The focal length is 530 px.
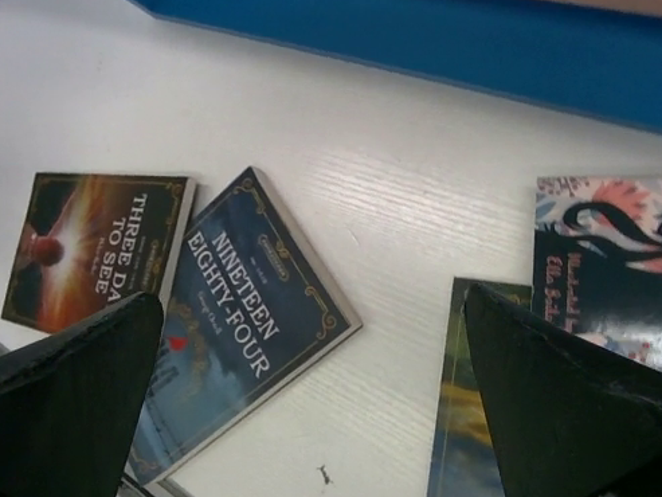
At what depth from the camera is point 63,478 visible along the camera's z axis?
97 millimetres

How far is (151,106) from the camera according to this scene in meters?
0.468

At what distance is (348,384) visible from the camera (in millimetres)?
356

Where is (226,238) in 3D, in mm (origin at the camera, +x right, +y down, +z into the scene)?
(-77, -8, 393)

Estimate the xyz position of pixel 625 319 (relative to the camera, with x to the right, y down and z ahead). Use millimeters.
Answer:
(145, 35, 261)

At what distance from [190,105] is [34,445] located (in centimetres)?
39.9

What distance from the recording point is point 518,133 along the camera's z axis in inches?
12.89

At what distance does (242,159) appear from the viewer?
0.417m

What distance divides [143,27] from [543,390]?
0.501 metres

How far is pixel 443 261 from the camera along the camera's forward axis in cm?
33.8

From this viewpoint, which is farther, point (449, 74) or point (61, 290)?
point (61, 290)

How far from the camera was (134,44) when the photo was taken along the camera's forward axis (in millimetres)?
487

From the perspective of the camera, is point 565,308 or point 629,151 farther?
point 629,151

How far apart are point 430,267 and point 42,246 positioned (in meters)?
0.361

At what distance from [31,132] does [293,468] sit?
16.79 inches

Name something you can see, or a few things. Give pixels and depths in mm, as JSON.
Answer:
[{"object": "pink-and-black illustrated paperback", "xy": [650, 270], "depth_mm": 262}, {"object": "teal paperback", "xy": [459, 431], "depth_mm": 314}]

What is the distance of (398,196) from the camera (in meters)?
0.357

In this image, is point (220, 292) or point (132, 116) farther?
point (132, 116)
